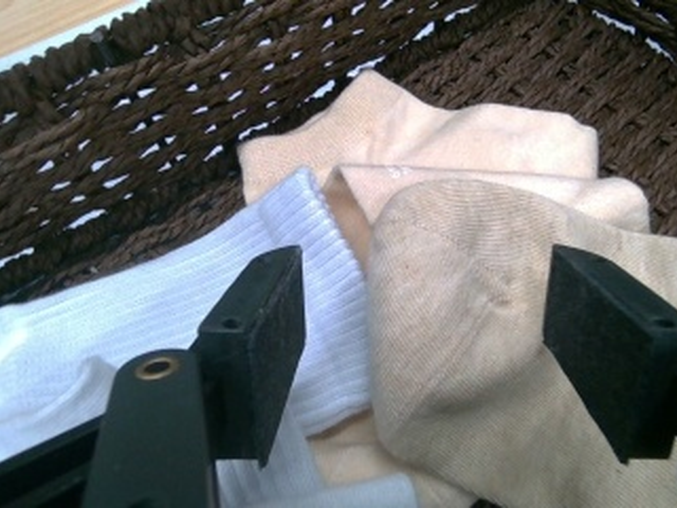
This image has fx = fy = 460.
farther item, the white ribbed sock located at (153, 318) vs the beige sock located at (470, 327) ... The white ribbed sock.
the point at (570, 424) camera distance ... 10.9 centimeters.
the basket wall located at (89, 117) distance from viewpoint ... 13.0 centimeters.
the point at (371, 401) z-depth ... 11.3 centimeters.
